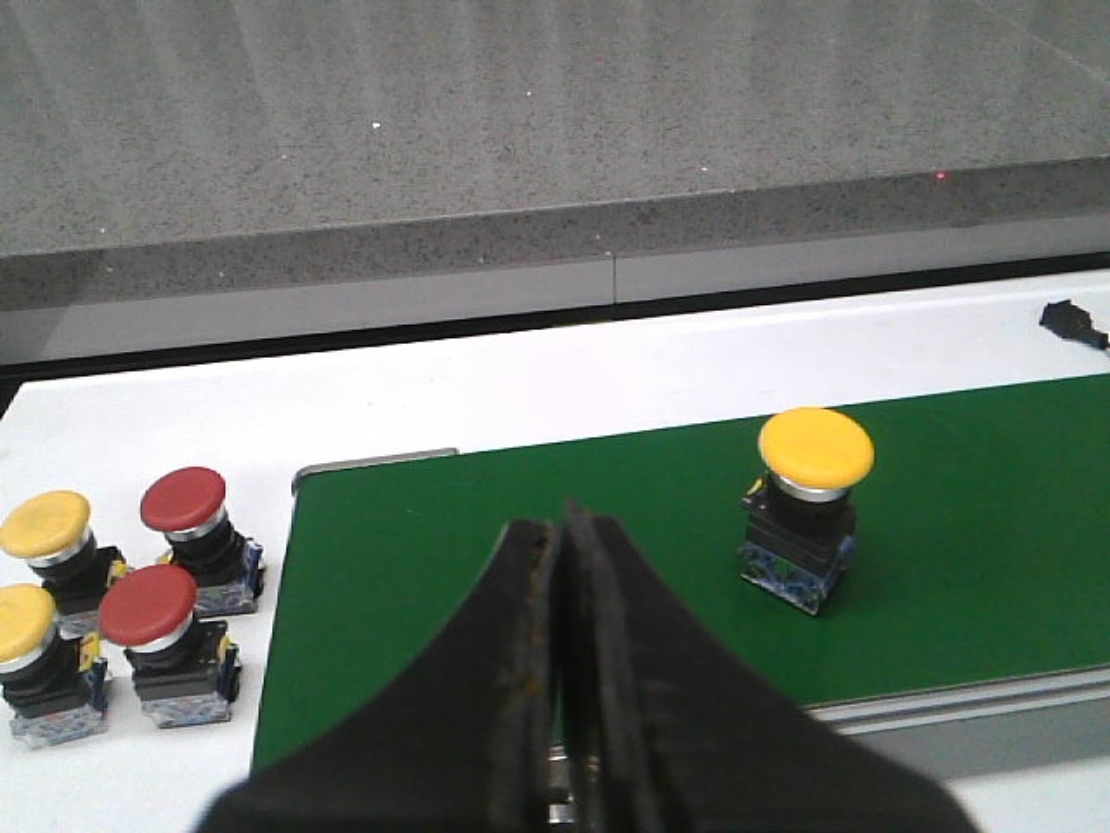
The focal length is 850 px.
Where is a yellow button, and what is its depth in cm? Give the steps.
Position in the image: (810, 446)
Opposite edges: (760, 447), (873, 447)
Size in pixels = 873 − 760 = 113 px
Physical size ≈ 3.9 cm
Distance from the camera = focal length × physical size / size in pixels = 850 × 3.9 / 113 = 29.3 cm
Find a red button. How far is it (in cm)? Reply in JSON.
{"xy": [186, 495], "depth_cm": 39.2}
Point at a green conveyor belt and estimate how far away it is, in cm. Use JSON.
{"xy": [977, 582], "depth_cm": 33.8}
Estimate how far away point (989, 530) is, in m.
0.36
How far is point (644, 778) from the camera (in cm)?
6.5
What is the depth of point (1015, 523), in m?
0.36
